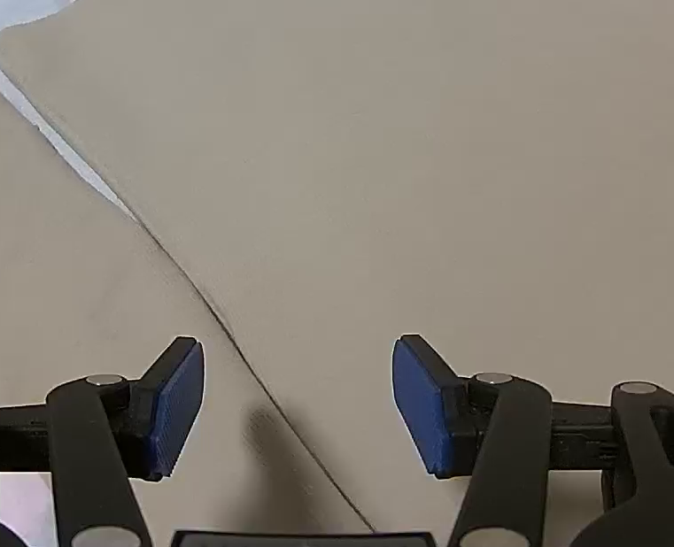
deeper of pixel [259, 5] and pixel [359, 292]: Pixel [259, 5].
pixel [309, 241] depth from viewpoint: 26.4 centimeters.
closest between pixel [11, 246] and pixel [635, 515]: Pixel [635, 515].
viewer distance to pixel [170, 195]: 28.4 centimeters.
